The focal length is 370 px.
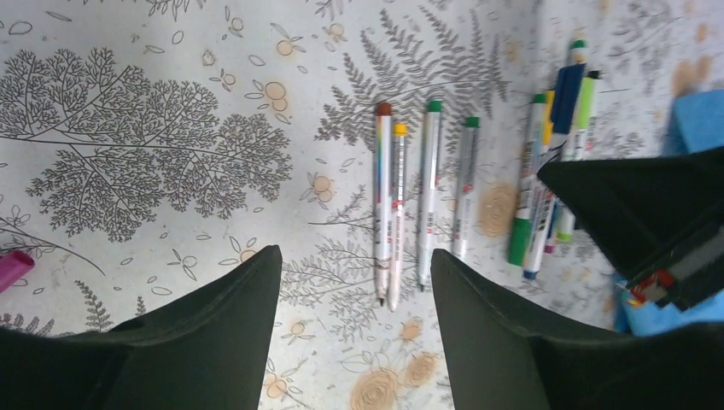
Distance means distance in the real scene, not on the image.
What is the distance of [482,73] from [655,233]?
0.152m

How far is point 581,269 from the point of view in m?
0.363

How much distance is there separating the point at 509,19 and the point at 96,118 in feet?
0.887

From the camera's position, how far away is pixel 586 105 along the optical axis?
0.306 metres

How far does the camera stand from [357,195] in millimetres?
237

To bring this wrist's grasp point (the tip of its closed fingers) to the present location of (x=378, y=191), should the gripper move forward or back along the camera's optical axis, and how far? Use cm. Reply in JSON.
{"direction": "forward", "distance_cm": 8.8}

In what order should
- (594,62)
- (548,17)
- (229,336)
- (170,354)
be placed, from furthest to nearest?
(594,62) → (548,17) → (229,336) → (170,354)

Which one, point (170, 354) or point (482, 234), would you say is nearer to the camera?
point (170, 354)

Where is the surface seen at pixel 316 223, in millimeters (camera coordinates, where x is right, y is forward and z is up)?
(-30, 228, -9)

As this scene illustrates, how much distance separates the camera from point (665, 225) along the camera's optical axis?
17.5 cm

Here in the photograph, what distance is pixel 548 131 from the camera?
0.959 ft

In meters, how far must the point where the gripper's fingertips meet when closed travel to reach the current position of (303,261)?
0.088

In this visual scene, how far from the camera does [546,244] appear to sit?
31.6 cm

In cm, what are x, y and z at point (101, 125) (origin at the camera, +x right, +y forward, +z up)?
(-12.4, 17.1, 3.9)

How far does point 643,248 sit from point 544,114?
14.3 cm

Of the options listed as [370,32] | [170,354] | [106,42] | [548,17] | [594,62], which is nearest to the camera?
[170,354]

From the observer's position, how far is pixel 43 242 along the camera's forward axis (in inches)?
6.65

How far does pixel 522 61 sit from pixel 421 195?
0.439 ft

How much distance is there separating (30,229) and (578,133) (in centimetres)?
37.1

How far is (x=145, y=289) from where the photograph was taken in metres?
0.192

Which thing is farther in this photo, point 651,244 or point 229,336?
point 651,244

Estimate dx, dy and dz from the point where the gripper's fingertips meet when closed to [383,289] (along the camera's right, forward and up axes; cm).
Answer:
(1.6, 10.1, -3.6)

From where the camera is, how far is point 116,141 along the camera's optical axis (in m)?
0.175

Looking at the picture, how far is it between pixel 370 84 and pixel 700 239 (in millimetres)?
181

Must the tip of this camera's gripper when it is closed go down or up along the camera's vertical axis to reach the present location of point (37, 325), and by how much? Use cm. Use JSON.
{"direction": "down", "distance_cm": 3.7}

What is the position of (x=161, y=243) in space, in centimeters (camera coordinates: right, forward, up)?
(-10.6, 19.1, -1.8)

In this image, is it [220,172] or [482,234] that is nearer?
[220,172]
